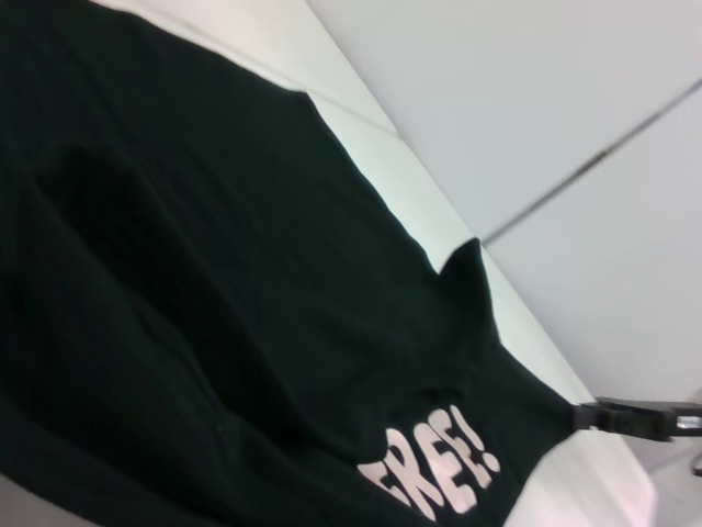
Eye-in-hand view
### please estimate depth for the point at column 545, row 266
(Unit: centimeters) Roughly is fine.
91 centimeters

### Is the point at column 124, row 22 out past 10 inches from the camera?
yes

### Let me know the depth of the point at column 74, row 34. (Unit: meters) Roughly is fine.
0.38 meters

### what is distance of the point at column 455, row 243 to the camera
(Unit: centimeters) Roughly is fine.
82 centimeters

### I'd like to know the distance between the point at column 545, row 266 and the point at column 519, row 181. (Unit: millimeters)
121 millimeters

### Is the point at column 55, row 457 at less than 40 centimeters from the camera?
yes

